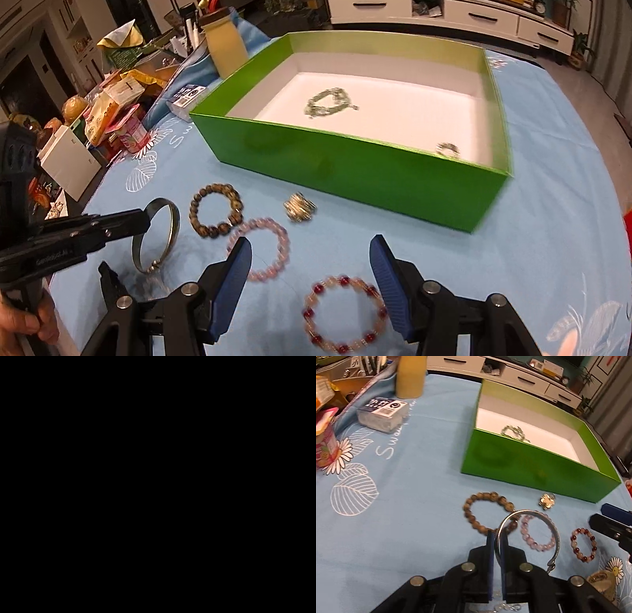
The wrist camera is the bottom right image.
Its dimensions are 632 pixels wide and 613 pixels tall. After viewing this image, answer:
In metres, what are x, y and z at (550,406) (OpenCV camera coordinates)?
(0.168, -0.181, 0.315)

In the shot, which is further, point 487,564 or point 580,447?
point 580,447

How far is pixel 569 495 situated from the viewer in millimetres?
247

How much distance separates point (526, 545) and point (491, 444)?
12.5 centimetres

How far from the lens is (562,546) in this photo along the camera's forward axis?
0.19 meters

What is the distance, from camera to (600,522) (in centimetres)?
13.2

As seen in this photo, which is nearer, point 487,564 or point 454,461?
point 487,564

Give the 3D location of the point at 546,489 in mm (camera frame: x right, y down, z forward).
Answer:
(111, 7, 238)

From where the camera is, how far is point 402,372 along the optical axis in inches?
10.35

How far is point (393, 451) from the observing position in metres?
0.21

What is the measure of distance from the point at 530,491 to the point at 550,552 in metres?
0.10

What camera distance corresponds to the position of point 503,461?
0.20 meters

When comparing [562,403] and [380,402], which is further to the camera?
[562,403]

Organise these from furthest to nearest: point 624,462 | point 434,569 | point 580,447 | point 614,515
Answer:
point 624,462, point 580,447, point 614,515, point 434,569

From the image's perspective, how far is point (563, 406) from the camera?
6.312 feet

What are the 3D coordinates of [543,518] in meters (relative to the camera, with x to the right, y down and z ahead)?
(0.061, 0.030, 0.134)

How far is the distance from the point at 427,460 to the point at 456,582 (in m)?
0.18

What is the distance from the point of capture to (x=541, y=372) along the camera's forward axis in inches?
58.83

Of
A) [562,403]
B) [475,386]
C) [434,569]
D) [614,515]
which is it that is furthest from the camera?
[562,403]

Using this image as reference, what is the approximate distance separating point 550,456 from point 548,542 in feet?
0.36

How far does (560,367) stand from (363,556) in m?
2.52

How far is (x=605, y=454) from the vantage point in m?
0.25

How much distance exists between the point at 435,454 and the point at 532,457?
13.3 centimetres
